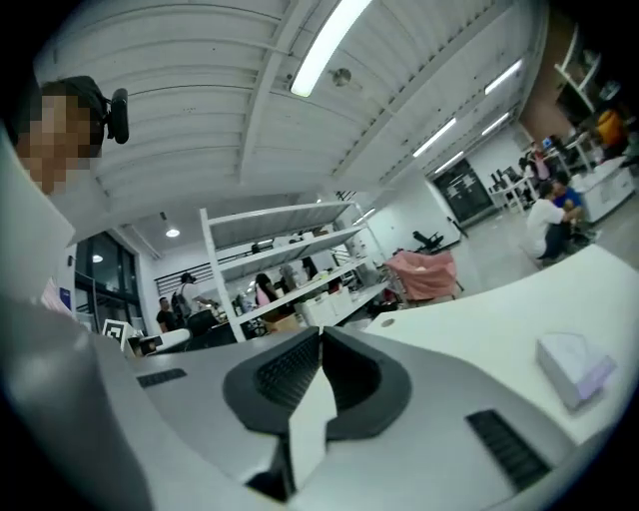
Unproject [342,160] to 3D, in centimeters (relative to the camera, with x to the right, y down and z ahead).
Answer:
(48.7, -183.2, 265.7)

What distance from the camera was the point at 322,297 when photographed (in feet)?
4.31

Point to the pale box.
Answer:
[571, 366]

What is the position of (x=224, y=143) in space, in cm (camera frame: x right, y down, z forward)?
(-111.3, -130.2, 136.3)

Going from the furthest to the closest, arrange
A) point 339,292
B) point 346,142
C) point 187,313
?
1. point 346,142
2. point 187,313
3. point 339,292

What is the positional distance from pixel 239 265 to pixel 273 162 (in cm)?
173.7

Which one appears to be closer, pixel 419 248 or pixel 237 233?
pixel 237 233

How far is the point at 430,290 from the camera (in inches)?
54.11

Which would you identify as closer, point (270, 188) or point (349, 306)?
point (349, 306)

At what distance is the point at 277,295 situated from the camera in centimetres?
120.3

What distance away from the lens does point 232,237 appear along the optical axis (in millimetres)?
1512

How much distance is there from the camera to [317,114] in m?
1.53

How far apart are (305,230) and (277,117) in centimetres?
162.1

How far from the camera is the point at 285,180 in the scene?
8.017ft

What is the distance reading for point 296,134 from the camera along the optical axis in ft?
5.67

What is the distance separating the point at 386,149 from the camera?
8.967ft

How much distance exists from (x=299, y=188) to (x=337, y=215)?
942 millimetres

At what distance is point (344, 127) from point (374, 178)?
2.27 m
